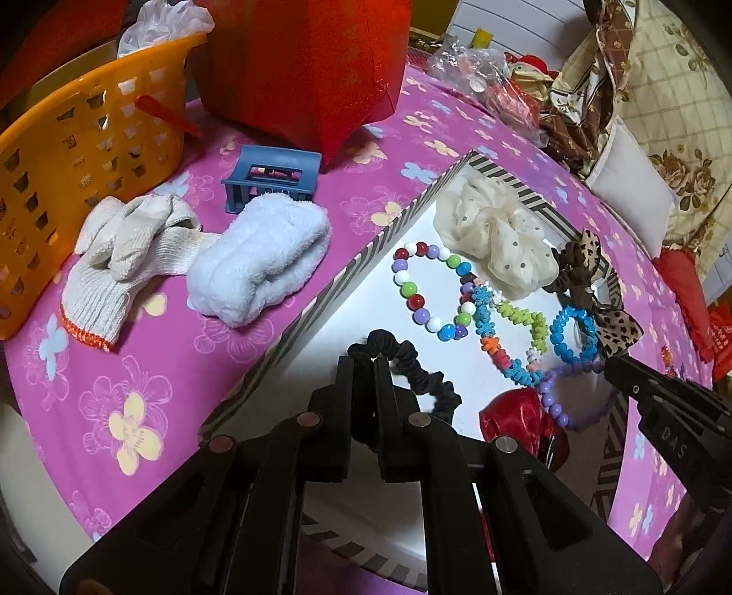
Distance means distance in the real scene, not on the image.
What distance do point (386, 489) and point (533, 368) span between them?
0.129 meters

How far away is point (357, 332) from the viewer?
15.3 centimetres

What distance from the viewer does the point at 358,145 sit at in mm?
259

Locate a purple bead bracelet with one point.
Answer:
(562, 403)

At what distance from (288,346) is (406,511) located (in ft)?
0.330

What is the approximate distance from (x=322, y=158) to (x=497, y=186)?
0.505ft

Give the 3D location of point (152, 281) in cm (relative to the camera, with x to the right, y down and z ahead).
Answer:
(-12.8, -1.1, 13.8)

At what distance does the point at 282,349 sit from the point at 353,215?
4.89 inches

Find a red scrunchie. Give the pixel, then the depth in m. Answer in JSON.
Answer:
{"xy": [512, 417], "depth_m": 0.135}

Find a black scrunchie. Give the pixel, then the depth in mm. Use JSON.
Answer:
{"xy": [421, 375], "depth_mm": 140}

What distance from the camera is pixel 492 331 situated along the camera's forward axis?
171 millimetres

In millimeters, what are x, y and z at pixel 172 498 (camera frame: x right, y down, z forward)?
(-44, 46, 41)

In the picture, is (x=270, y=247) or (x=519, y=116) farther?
(x=519, y=116)

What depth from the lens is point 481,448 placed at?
0.219 ft

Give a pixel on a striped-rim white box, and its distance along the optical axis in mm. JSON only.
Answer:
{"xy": [366, 256], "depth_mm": 144}

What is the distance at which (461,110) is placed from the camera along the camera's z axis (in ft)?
1.493

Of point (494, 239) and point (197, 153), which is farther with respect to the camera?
point (197, 153)

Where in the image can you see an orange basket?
[68, 151]

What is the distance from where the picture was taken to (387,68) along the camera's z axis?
0.160 meters

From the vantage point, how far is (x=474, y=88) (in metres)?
0.605

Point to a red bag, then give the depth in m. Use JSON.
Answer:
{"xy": [301, 63], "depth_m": 0.123}

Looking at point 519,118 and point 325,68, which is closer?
point 325,68

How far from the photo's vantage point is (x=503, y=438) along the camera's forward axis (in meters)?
0.065
